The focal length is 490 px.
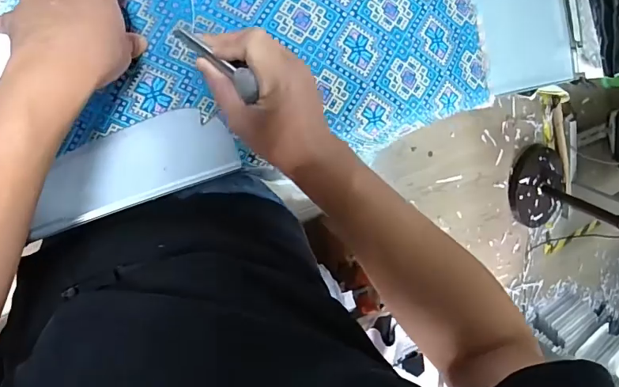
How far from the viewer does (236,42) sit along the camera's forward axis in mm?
351

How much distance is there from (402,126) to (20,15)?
1.281ft

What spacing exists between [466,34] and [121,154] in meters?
0.406

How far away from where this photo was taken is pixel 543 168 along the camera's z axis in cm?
184.7

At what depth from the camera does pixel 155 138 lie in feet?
1.374

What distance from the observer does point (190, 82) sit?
419 mm

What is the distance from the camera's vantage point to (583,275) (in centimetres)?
227.4

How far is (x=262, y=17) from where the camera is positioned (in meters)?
0.433

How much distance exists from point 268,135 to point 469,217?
1.571 metres

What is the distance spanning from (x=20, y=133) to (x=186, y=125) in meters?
0.204

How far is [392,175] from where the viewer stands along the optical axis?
1.588m

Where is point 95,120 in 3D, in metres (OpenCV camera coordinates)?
(-0.180, -0.068, 0.391)

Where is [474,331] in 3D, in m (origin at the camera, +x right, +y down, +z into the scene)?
(0.143, 0.106, 0.379)

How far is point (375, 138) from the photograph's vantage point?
52.4 cm

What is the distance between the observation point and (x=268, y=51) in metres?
0.353

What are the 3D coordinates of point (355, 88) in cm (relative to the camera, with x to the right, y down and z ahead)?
(5.0, -10.5, 48.5)

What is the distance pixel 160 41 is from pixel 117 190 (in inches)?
5.50
